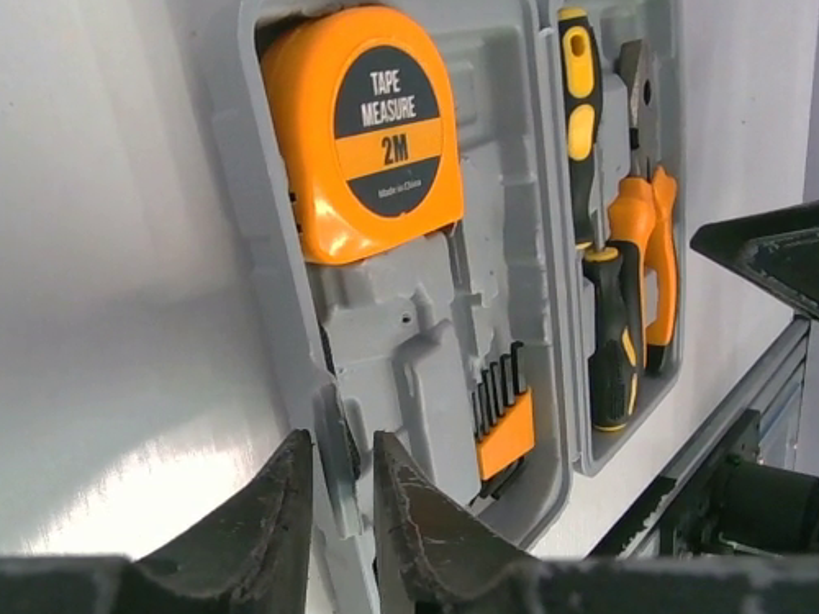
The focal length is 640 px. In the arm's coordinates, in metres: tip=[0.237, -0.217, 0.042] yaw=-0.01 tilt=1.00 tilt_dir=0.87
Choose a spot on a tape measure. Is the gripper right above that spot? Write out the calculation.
Tape measure: at (357, 84)
Where the gripper would land: (251, 421)
Gap right in the image ≈ 0.012 m
Gap up in the image ≈ 0.084 m
Image right, in the arm's axes = (cos(yaw), sin(yaw)) = (cos(-0.01), sin(-0.01)) = (1.000, -0.010)
Image up, in the arm's axes = (-sin(yaw), cos(yaw)) = (0.010, 1.000)
Move = gap right · image right + gap up · image up = 0.012 · (1.000, -0.010) + 0.084 · (0.010, 1.000) = (0.013, 0.084) m
Goal = tip + move = (0.237, -0.217) + (0.013, 0.084) = (0.250, -0.133) m
Length of the move = √(0.013² + 0.084²) = 0.085 m
Lined up (within 0.02 m)? 0.085 ≥ 0.02, so no
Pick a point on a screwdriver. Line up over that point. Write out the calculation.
Screwdriver: at (613, 362)
Where the gripper would land: (251, 421)
Gap right in the image ≈ 0.176 m
Gap up in the image ≈ -0.003 m
Image right, in the arm's axes = (cos(yaw), sin(yaw)) = (cos(-0.01), sin(-0.01)) = (1.000, -0.010)
Image up, in the arm's axes = (-sin(yaw), cos(yaw)) = (0.010, 1.000)
Move = gap right · image right + gap up · image up = 0.176 · (1.000, -0.010) + (-0.003) · (0.010, 1.000) = (0.176, -0.005) m
Goal = tip + move = (0.237, -0.217) + (0.176, -0.005) = (0.413, -0.222) m
Length of the move = √(0.176² + (-0.005)²) = 0.176 m
Lined up to begin with (within 0.02 m)? 0.176 ≥ 0.02, so no
